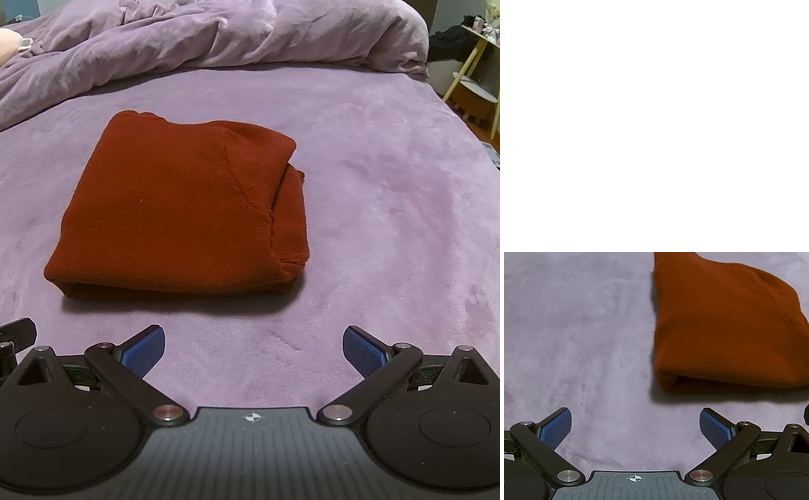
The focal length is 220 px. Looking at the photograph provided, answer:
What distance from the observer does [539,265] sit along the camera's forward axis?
0.380 m

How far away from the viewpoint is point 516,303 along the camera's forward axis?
31.4cm

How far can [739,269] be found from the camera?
31.7cm

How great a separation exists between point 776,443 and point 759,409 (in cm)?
16.7

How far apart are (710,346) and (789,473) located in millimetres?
174

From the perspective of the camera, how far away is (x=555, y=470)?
6.3cm

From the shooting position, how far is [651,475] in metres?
0.066

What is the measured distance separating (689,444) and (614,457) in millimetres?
75

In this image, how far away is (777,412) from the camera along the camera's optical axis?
23.8 centimetres

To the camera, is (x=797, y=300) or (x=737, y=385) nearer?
(x=737, y=385)

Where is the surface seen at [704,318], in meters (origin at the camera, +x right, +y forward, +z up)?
(0.053, 0.233, 0.061)

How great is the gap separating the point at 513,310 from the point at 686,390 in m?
0.302

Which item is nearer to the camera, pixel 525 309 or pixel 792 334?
pixel 792 334

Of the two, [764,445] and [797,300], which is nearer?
[764,445]

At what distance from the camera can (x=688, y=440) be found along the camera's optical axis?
21.8 centimetres

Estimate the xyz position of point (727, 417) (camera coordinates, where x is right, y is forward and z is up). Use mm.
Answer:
(77, 233, -45)

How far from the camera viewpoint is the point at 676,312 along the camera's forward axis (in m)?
0.233

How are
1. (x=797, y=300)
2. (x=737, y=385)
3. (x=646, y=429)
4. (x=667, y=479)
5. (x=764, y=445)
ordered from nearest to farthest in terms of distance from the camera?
(x=667, y=479), (x=764, y=445), (x=646, y=429), (x=737, y=385), (x=797, y=300)

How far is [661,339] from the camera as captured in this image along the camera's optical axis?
0.230 metres

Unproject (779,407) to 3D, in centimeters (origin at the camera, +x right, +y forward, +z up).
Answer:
(15.0, 24.2, -4.1)

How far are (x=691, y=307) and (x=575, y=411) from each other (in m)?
0.170

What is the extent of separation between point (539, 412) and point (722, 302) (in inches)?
9.74

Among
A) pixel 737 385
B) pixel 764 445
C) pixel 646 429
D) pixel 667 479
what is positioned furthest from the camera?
pixel 737 385
